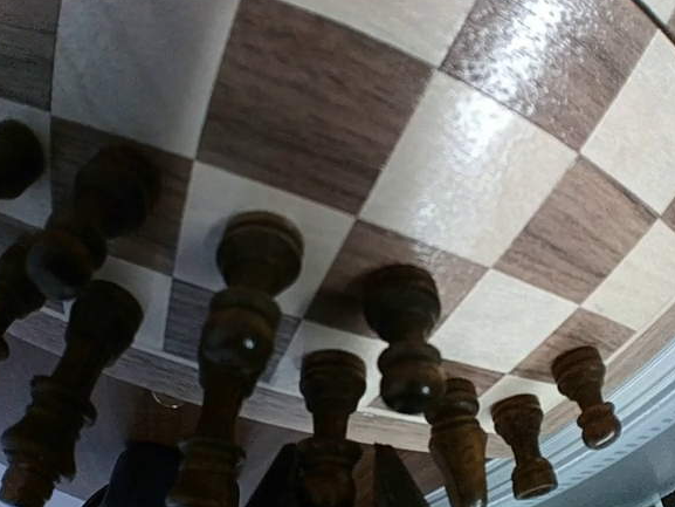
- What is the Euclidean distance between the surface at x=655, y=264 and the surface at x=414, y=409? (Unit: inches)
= 2.8
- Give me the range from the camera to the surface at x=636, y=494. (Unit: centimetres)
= 32.4
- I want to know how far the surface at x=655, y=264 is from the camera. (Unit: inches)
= 3.0
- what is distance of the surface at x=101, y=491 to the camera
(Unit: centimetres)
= 20.6
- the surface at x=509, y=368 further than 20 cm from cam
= No.
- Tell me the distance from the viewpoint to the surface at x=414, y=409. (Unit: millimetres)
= 61
